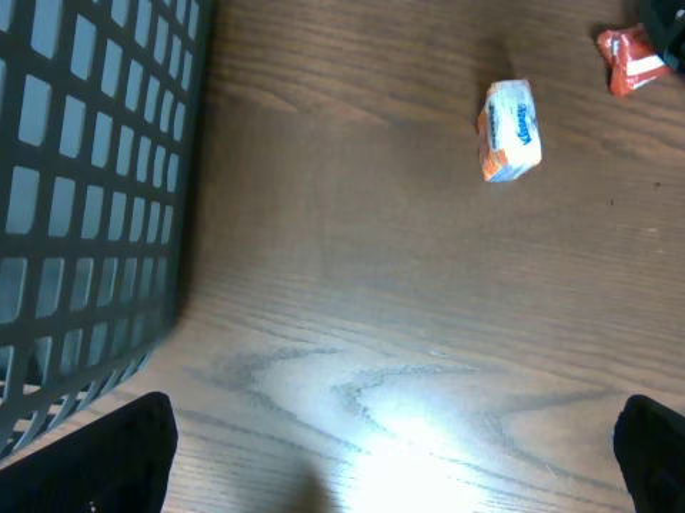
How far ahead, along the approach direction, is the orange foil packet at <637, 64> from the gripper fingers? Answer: 29.7 centimetres
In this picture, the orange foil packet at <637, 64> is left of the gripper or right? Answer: Right
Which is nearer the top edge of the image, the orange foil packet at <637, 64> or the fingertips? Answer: The orange foil packet at <637, 64>
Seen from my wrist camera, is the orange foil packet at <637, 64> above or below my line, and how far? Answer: Up by 5.1 centimetres
